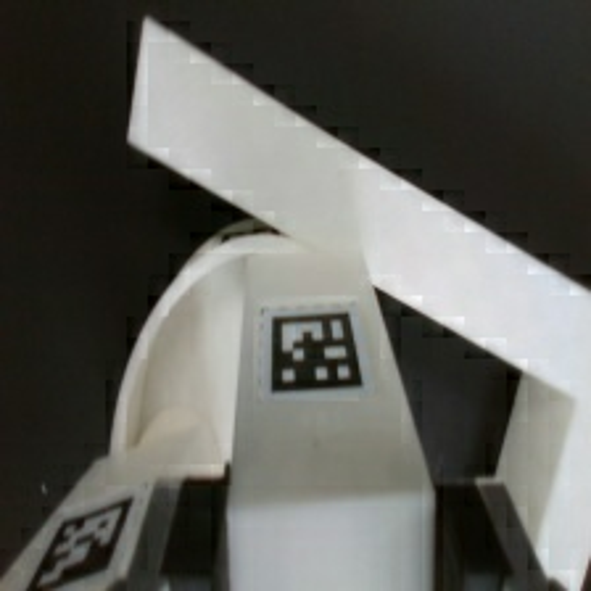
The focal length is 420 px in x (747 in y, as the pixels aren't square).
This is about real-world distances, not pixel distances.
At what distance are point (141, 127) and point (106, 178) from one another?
39mm

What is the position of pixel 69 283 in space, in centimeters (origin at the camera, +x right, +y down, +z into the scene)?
(-8.8, -0.2, 16.0)

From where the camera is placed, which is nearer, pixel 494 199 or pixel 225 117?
pixel 225 117

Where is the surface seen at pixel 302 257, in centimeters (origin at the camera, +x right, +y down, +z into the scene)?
(0.1, -0.6, 13.3)

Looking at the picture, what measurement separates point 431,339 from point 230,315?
0.080 meters

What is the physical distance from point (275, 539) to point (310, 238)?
0.234ft

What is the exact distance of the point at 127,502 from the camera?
0.332 feet

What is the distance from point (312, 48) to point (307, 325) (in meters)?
0.079

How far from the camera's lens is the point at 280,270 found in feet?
0.409

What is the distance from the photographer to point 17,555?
0.174m

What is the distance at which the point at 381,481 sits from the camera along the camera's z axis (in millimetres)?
68

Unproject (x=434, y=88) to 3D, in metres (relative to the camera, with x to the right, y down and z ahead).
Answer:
(0.050, -0.042, 0.155)

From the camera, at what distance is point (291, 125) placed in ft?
0.412

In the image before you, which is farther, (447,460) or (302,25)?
(447,460)

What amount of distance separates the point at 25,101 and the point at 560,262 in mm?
206

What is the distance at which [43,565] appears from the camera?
10.2cm

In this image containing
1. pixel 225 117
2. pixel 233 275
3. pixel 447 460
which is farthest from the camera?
pixel 447 460

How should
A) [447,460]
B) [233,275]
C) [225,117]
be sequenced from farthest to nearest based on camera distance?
[447,460] → [233,275] → [225,117]

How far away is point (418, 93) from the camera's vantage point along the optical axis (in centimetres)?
15.5

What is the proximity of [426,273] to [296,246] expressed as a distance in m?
0.042

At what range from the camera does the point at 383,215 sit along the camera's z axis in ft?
0.429

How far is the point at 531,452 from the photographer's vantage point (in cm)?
15.8

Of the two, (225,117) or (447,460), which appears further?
(447,460)
